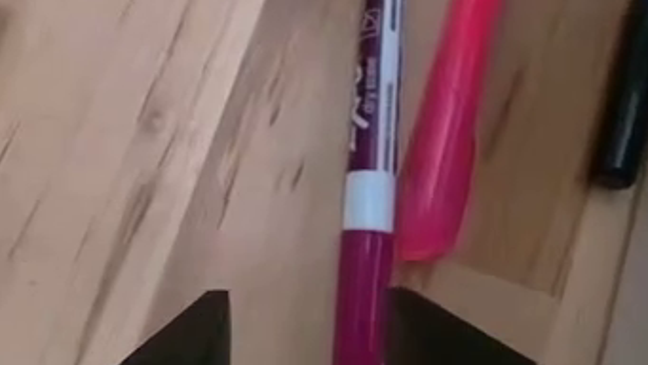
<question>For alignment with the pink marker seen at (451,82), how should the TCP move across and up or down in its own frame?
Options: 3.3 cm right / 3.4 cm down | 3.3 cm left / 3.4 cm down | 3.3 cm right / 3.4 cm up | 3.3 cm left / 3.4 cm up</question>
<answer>3.3 cm right / 3.4 cm up</answer>
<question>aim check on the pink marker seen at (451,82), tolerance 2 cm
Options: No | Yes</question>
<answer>No</answer>
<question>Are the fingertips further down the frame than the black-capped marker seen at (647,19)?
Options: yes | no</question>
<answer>yes</answer>
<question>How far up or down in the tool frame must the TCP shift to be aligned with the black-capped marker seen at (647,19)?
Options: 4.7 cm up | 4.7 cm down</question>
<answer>4.7 cm up</answer>
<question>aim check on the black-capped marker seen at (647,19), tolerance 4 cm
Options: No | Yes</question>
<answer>No</answer>
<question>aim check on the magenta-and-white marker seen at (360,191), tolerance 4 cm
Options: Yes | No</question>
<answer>Yes</answer>
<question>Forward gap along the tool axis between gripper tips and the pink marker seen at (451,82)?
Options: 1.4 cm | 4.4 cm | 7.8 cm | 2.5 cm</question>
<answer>4.4 cm</answer>
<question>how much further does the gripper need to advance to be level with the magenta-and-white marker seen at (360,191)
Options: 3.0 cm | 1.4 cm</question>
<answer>3.0 cm</answer>
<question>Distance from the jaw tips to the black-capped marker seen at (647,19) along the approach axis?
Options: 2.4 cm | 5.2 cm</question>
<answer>5.2 cm</answer>
